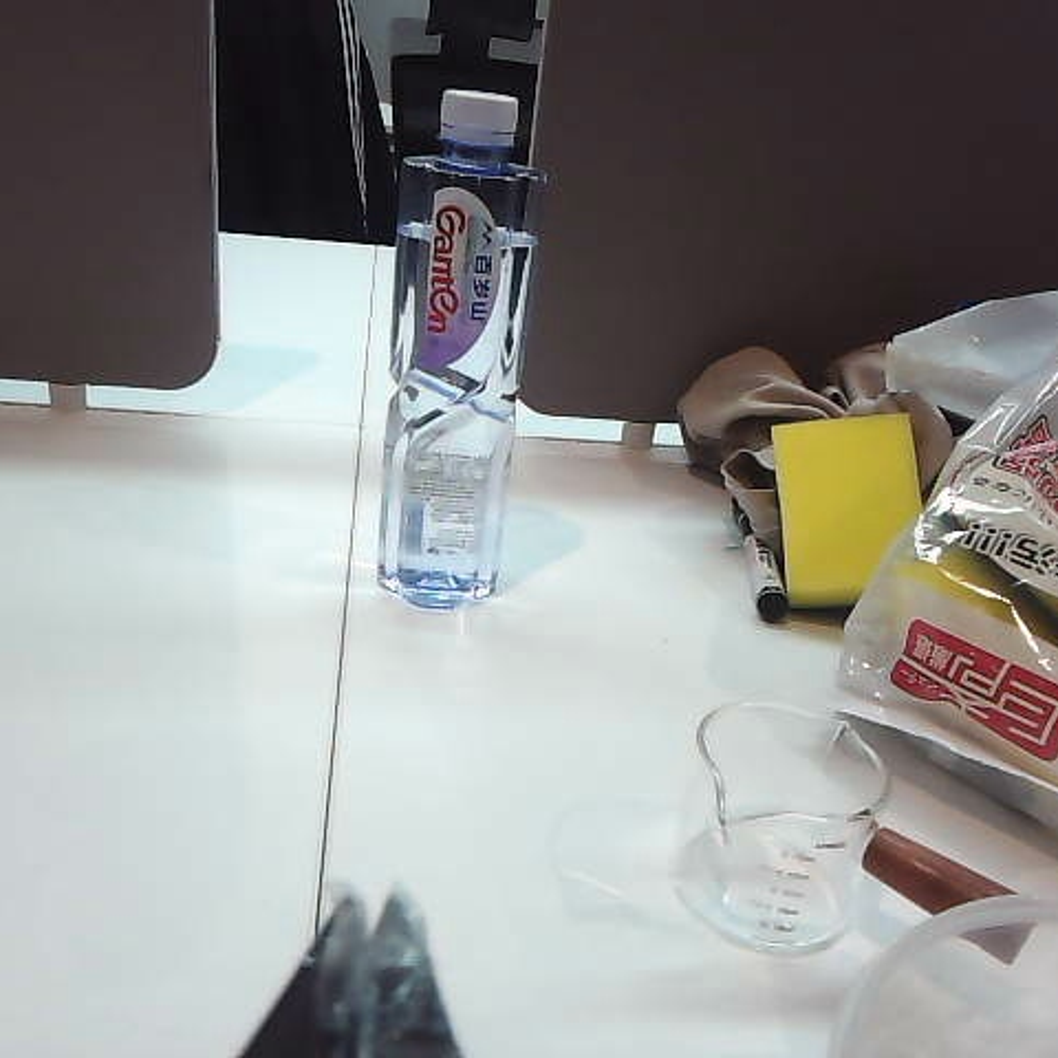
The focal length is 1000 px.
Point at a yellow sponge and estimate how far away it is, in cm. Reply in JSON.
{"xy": [845, 472], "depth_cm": 52.6}
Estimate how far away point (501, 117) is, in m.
0.41
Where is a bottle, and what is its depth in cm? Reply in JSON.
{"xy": [463, 199], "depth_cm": 40.9}
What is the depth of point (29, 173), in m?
0.61
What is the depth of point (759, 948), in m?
0.32
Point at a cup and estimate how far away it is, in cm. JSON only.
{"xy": [768, 869], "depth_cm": 33.1}
